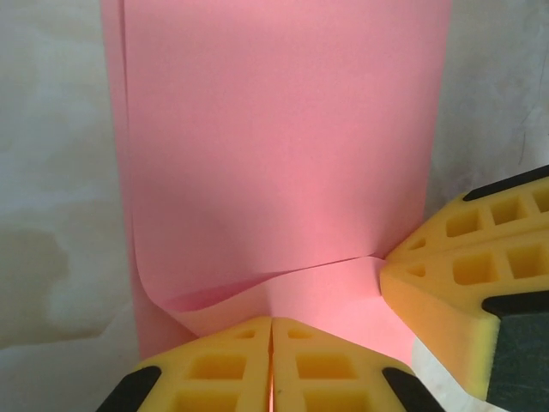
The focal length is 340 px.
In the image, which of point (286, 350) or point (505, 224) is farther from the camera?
point (505, 224)

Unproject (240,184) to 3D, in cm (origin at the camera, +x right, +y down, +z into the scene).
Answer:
(-0.7, -0.6, 8.4)

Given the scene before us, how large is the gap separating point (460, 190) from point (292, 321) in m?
0.090

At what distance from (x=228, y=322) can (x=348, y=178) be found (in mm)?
53

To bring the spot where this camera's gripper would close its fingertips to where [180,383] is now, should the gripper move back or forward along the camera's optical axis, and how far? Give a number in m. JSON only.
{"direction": "back", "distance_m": 0.035}

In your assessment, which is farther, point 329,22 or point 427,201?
point 427,201

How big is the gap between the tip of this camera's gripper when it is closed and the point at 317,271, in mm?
22

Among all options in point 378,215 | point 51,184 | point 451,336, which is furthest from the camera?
point 378,215

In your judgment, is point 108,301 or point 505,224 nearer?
point 108,301

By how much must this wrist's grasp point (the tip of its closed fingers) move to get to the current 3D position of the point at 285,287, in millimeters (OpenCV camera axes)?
(4, -12, 2)

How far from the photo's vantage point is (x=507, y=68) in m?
0.134

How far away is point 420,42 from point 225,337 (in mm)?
106

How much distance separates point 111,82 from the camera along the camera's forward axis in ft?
0.218

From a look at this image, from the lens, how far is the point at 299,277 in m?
0.098

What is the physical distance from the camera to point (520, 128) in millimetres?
146

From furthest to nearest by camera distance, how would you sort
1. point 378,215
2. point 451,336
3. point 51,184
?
point 378,215, point 451,336, point 51,184

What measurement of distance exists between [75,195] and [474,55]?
13.7cm

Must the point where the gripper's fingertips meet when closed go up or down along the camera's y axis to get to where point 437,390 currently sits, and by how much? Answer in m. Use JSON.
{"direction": "down", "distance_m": 0.044}

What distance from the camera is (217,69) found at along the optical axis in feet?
0.250

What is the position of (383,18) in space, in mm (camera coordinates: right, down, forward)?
(34, -56, 98)

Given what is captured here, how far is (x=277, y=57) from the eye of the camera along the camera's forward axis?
8.3 centimetres

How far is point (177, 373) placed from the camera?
0.061 meters

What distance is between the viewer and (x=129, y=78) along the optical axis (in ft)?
0.222

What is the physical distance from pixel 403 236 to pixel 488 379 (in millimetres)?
50

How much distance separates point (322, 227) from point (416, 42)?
2.62 inches

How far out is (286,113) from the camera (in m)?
0.087

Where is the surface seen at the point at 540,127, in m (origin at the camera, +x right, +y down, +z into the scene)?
(0.126, -0.038, 0.155)
